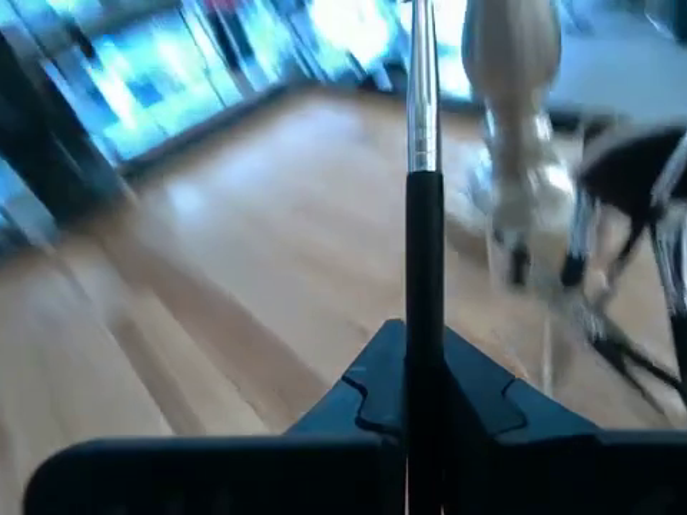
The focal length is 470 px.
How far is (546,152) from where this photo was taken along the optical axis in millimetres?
308

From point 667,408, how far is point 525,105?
0.188 m

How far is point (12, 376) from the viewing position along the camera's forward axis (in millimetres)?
382

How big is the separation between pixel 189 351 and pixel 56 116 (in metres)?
0.353

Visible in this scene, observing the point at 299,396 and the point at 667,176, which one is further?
the point at 299,396

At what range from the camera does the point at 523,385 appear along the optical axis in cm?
7.1

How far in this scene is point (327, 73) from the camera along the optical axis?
2.421 ft

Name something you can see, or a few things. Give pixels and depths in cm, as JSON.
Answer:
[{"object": "thin dark-handled brush", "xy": [422, 243], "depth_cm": 8.2}]

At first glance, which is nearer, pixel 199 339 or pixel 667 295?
pixel 667 295

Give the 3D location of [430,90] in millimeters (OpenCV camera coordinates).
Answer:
(18, -35, 97)

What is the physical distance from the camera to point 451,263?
338 millimetres

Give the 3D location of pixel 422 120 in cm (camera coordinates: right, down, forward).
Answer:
(1.6, -2.8, 9.3)

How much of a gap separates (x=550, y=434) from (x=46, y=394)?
394 millimetres

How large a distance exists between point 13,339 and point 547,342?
0.436 meters

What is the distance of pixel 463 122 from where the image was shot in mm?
493

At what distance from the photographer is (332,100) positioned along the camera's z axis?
64.1cm

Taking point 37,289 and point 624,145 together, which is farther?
point 37,289

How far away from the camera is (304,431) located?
59 millimetres
